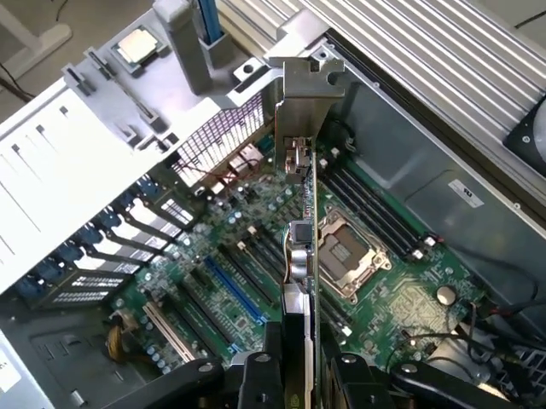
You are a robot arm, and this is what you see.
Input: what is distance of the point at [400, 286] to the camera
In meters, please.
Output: 0.373 meters
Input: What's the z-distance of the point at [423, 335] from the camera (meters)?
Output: 0.356 meters
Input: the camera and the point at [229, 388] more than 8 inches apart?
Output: no
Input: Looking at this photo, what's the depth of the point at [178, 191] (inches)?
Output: 13.2 inches
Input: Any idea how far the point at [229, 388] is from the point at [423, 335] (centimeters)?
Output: 32.6 centimeters
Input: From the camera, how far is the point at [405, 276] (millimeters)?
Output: 376 millimeters
